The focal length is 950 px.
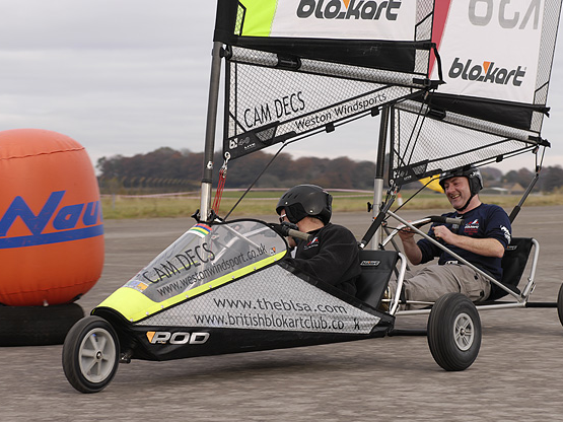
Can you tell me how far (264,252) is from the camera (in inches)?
252

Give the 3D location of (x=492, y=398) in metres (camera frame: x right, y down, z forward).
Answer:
(1.28, 1.14, 5.74)

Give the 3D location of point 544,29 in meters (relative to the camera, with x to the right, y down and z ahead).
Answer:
(3.15, -2.17, 11.28)

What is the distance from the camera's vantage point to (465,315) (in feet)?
22.7

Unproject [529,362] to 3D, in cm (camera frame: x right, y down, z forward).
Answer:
(186, 114, 708)

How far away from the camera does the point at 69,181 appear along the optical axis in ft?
27.2

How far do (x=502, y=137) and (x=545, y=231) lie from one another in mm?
17219

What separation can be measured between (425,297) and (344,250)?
1189mm

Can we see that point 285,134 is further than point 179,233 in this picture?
No

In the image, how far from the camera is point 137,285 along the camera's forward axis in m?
5.99

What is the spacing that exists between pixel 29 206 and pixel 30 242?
310mm

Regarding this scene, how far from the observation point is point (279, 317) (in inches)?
250

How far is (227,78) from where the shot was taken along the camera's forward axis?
6.76m

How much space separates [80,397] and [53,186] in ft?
9.21

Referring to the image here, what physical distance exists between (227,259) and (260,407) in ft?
3.65

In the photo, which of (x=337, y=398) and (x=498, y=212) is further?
(x=498, y=212)

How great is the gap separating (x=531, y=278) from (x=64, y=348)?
15.8 ft

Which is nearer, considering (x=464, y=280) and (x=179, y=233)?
(x=464, y=280)

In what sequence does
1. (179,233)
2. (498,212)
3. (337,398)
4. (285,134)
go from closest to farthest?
(337,398)
(285,134)
(498,212)
(179,233)

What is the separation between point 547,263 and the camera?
17.0 m

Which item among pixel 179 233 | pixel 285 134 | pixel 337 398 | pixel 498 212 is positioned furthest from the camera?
pixel 179 233

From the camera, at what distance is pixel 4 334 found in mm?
8262

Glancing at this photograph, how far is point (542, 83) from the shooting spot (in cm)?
1120
